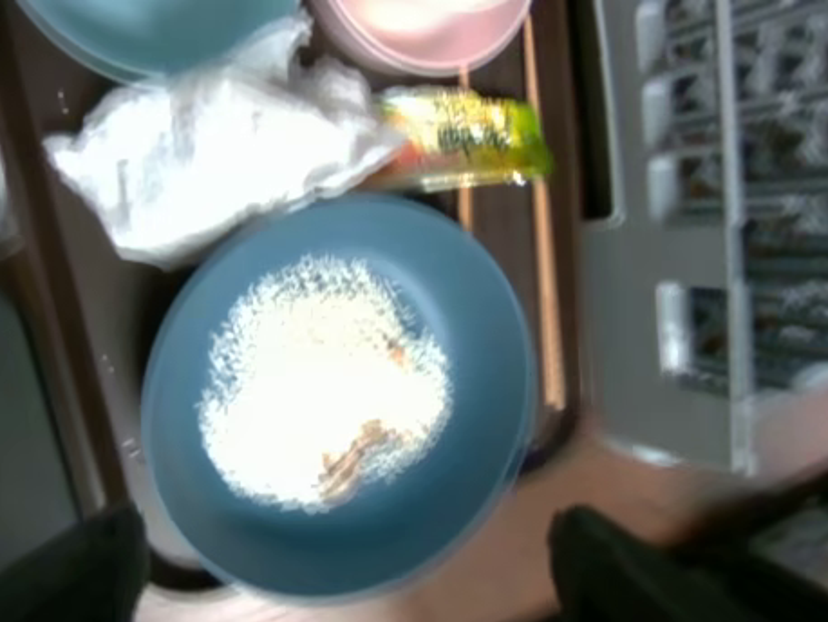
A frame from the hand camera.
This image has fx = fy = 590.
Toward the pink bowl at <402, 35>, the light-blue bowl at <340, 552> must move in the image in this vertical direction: up.
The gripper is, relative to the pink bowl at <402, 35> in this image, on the left.
